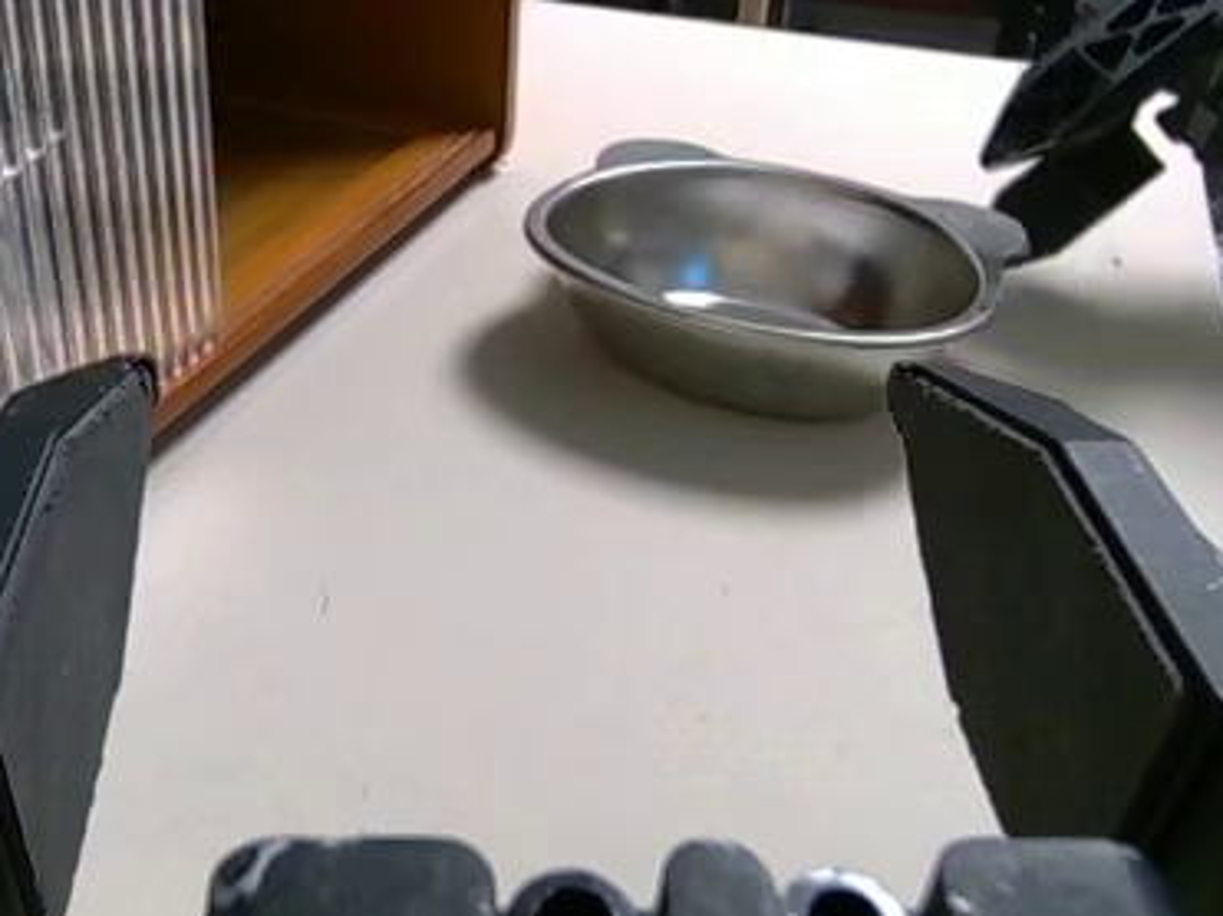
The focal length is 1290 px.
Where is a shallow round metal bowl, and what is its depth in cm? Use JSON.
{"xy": [753, 285], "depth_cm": 45.3}
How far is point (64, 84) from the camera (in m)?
0.299
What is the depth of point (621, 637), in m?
0.296
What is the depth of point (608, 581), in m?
0.314
